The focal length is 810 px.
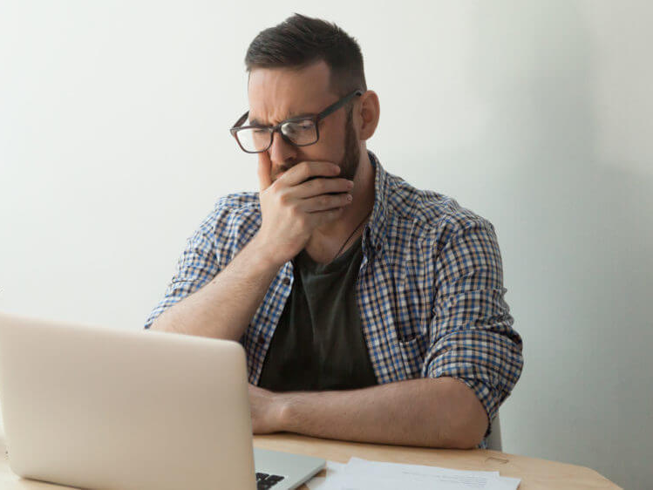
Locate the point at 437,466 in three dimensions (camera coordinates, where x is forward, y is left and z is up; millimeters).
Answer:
(1244, -170, -339)

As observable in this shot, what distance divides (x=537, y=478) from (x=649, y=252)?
86 cm

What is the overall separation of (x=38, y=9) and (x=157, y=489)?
1.98m

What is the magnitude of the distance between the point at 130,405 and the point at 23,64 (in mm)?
1917

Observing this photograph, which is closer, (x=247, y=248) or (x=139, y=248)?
(x=247, y=248)

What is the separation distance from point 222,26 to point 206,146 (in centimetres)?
35

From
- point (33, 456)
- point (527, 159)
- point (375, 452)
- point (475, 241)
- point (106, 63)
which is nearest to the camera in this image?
point (33, 456)

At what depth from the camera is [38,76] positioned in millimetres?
2562

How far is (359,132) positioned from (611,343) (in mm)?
779

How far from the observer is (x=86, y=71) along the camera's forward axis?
249cm

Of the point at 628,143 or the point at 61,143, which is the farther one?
the point at 61,143

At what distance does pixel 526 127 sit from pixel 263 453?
111 cm

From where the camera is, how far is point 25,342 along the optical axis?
3.41ft

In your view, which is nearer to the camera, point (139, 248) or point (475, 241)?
point (475, 241)

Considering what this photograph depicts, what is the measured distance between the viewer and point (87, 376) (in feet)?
3.30

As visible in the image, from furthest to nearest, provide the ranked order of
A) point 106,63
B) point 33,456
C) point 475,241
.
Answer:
point 106,63, point 475,241, point 33,456

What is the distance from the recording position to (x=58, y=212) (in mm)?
2586

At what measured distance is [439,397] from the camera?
1.40 m

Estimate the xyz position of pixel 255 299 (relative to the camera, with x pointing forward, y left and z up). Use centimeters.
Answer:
(165, 15, -11)

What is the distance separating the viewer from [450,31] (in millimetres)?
2024

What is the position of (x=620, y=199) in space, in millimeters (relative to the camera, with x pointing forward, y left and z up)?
(1889, -677, 106)

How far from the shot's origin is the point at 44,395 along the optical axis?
1.05 meters

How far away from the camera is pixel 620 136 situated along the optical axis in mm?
1873
